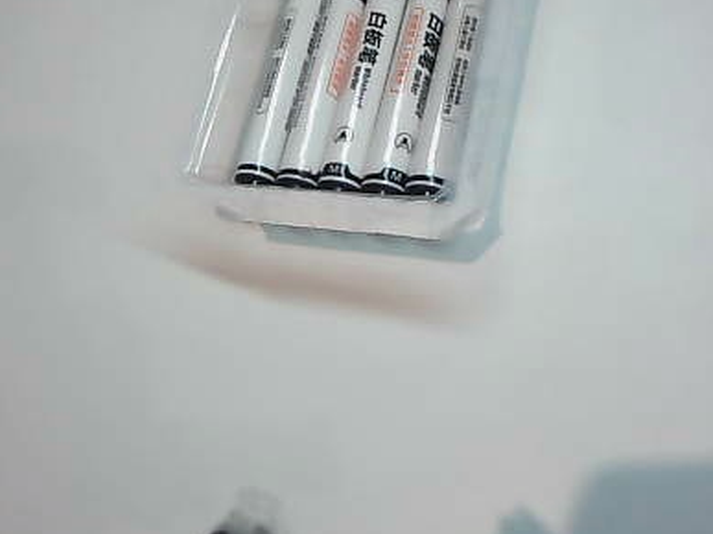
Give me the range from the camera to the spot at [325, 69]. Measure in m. About 0.293 m
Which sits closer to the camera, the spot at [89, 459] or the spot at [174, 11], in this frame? The spot at [89, 459]
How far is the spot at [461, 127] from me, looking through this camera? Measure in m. About 0.265 m
